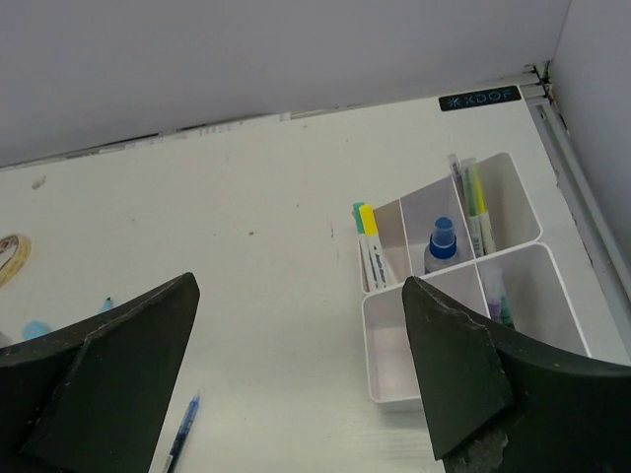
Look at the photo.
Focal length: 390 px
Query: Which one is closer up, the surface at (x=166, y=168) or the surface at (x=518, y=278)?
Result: It looks like the surface at (x=518, y=278) is nearer.
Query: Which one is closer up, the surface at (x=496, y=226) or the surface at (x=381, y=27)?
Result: It looks like the surface at (x=496, y=226) is nearer.
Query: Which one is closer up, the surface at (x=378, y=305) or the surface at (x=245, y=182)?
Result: It looks like the surface at (x=378, y=305) is nearer.
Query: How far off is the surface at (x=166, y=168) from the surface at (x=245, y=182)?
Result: Looks like 160mm.
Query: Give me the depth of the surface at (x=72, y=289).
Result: Looks like 548mm.
